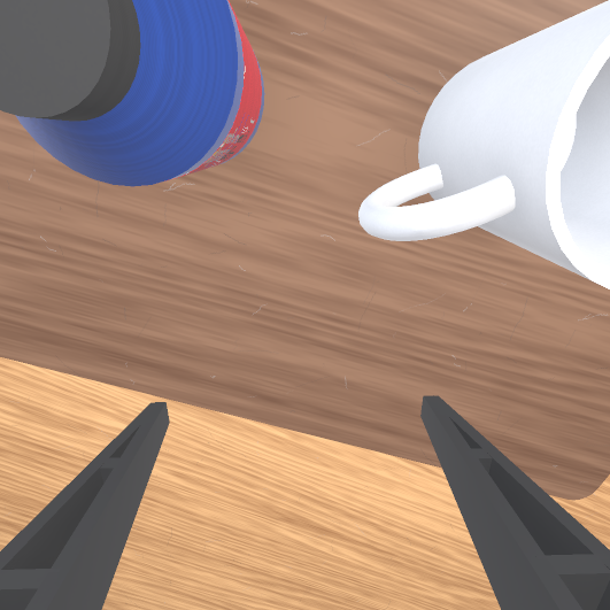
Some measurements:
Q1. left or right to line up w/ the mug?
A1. right

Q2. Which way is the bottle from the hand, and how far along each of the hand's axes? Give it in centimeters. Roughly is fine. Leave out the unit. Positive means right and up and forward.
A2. -3, 8, -2

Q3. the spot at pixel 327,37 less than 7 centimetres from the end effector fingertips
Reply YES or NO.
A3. NO

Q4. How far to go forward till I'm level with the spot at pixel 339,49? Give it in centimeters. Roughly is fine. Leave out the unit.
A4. 9

